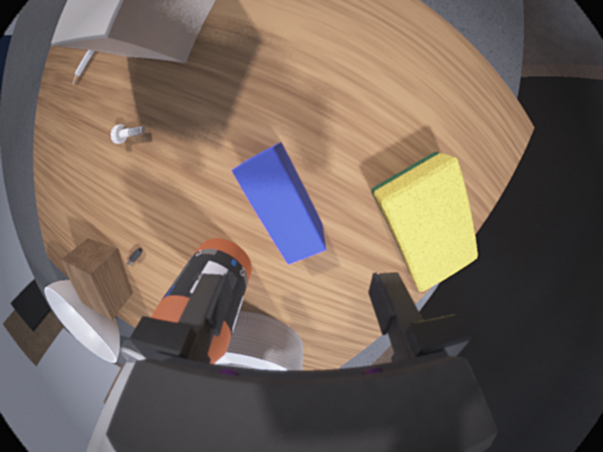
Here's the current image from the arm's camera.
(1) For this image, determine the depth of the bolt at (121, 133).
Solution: 11.2 cm.
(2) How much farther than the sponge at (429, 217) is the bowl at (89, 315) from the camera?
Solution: 3.8 cm.
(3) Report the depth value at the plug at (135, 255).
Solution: 16.1 cm.
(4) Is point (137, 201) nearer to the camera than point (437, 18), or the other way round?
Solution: Point (437, 18).
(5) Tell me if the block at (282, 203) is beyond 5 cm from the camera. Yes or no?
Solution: Yes.
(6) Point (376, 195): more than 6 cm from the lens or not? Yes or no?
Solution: Yes.
